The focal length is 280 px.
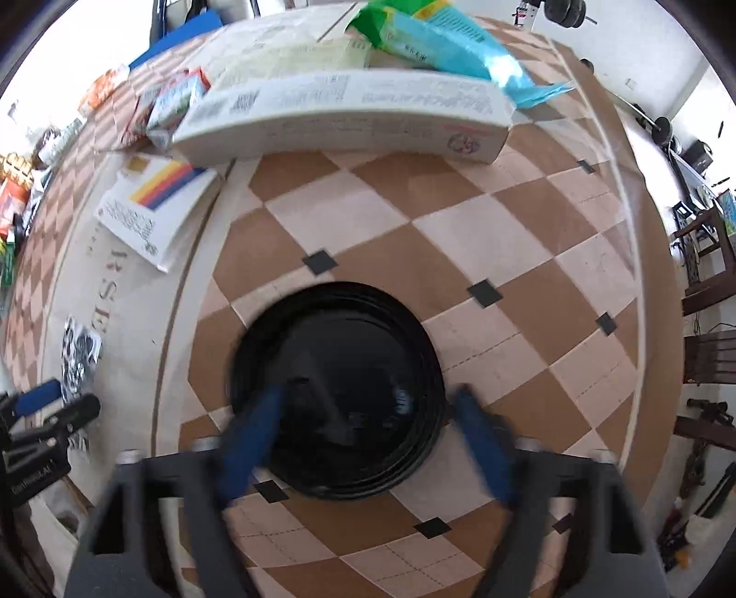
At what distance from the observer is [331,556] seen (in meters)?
0.186

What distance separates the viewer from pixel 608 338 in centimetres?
21.2

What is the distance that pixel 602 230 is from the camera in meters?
0.239

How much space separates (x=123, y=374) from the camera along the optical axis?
25.1 centimetres
